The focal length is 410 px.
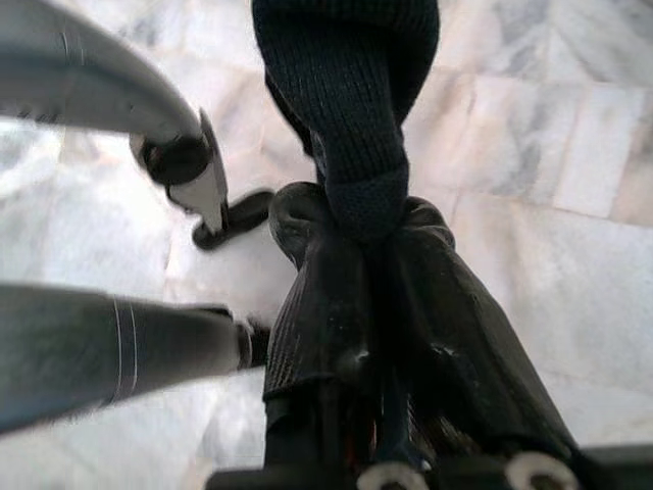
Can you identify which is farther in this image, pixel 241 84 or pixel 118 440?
pixel 241 84

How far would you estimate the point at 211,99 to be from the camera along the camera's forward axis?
0.90 meters

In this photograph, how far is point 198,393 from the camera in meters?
0.76

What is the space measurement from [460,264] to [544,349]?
818 mm

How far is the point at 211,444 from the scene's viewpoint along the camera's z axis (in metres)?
0.74

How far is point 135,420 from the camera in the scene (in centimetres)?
76.4

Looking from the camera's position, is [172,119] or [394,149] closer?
[394,149]

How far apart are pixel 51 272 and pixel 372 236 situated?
0.94 m

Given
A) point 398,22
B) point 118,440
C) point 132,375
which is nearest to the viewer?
point 398,22

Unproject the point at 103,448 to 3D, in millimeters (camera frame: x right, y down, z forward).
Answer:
(-421, 385, 762)

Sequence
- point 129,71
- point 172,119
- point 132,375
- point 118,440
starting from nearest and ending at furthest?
point 132,375
point 129,71
point 172,119
point 118,440

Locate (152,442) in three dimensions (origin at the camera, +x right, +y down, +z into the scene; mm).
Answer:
(-326, 370, 754)

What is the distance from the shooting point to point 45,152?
0.88m

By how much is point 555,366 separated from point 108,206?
0.93m

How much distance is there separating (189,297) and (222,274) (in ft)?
0.26

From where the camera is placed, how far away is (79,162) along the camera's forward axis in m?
0.87

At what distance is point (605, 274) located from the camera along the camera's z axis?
0.78 m

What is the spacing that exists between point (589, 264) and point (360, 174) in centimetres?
87.1

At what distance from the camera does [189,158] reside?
47.2 centimetres

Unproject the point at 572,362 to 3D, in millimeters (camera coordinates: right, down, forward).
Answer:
(453, 223, 756)

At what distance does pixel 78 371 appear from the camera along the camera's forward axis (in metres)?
0.23

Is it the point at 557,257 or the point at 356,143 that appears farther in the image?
the point at 557,257

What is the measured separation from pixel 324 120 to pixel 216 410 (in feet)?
2.59
